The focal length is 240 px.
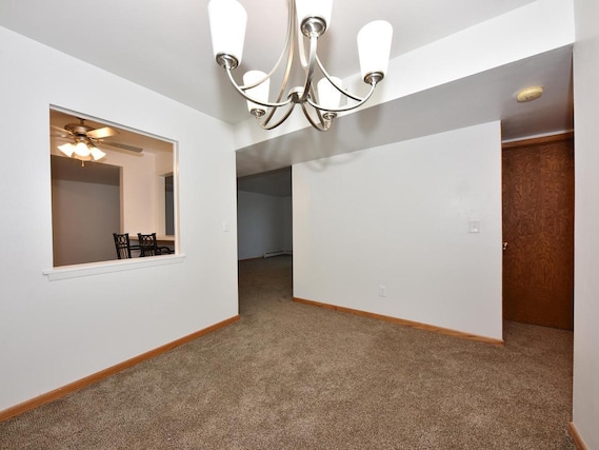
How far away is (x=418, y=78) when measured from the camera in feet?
5.58

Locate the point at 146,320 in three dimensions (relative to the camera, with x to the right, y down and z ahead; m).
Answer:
(-1.37, 0.86, 2.14)

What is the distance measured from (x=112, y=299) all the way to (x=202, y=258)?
0.86m

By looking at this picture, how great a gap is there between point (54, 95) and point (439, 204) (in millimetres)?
3387

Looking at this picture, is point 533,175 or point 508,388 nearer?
point 508,388

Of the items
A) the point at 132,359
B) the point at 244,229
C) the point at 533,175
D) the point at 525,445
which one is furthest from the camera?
the point at 244,229

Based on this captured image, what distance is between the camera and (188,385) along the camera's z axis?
176 cm

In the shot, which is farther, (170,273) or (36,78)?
(170,273)

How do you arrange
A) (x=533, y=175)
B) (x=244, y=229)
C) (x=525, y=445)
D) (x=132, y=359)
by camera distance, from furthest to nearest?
(x=244, y=229) → (x=533, y=175) → (x=132, y=359) → (x=525, y=445)

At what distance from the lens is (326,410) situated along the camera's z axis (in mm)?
1503

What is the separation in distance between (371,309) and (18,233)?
3.23 meters

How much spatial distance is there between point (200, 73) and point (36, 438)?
8.41 ft

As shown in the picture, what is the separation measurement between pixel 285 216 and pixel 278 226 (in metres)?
0.47

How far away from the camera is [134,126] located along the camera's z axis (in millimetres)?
2072

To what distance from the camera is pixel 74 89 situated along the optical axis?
68.6 inches

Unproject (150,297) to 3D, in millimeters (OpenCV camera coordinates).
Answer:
(-1367, 663, 2173)

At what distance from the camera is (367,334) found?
2530 millimetres

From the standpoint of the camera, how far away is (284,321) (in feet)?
9.44

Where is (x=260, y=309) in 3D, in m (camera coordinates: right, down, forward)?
(-0.55, 1.17, 3.33)

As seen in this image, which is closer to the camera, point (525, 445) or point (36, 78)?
point (525, 445)

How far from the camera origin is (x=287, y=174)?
19.0 feet

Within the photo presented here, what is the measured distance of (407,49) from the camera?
1.70 metres

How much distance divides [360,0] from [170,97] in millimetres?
1860
